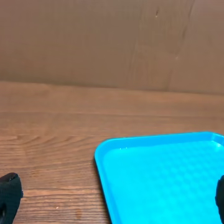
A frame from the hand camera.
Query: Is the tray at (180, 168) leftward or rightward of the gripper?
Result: right
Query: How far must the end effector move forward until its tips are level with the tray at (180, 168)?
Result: 8.1 inches
